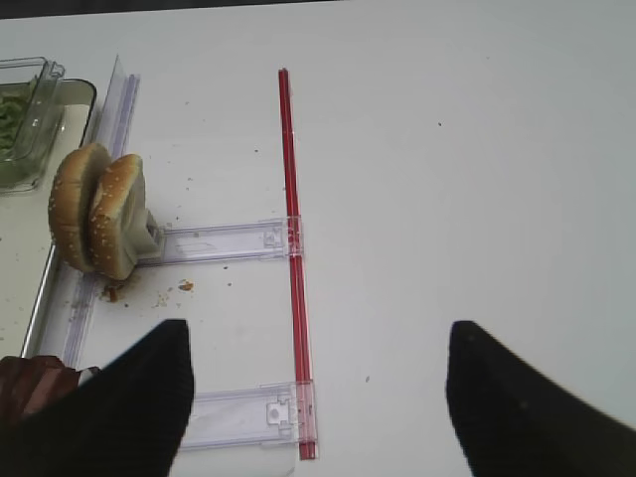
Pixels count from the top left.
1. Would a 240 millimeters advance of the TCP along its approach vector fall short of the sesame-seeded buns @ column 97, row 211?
No.
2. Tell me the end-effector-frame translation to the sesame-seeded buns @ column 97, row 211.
Left 12.7 centimeters, down 2.3 centimeters, forward 16.6 centimeters.
